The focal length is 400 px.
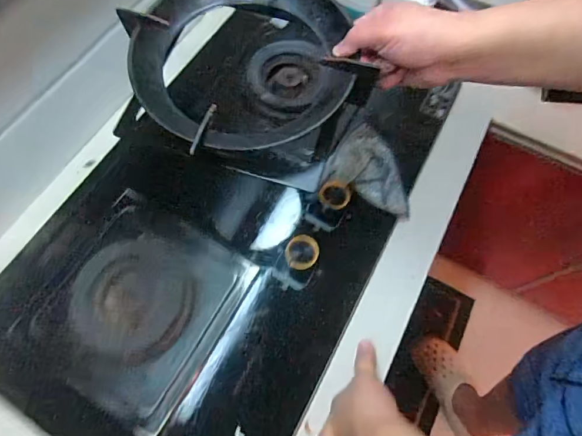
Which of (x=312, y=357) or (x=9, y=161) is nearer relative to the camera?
(x=312, y=357)

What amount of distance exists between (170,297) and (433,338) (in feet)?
3.279

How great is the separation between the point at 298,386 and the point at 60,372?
0.966ft

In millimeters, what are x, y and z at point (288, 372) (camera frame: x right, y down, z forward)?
(-4, 199, 546)

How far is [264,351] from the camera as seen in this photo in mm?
545

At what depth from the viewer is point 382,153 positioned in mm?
627

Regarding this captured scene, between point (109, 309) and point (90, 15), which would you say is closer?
point (109, 309)

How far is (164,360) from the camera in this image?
0.516m

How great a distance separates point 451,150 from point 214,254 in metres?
0.425

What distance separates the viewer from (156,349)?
0.517 m

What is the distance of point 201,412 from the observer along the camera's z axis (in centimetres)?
50.3

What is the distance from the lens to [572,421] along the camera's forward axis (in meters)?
0.539

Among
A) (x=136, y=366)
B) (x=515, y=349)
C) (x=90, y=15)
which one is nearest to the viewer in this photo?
(x=136, y=366)

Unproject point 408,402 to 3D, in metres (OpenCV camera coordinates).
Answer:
(0.323, 0.506, 1.186)

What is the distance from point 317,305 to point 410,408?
2.612ft

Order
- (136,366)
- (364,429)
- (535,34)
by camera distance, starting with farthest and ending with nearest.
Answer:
1. (136,366)
2. (364,429)
3. (535,34)

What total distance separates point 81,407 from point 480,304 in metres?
1.214

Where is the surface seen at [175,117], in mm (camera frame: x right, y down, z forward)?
(-117, -102, 391)

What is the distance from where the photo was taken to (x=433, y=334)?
1.304 m

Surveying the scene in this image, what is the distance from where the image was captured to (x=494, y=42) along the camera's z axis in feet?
1.172

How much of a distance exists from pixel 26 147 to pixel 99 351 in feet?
1.459

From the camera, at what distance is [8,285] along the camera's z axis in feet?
1.762

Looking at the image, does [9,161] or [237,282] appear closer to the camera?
[237,282]
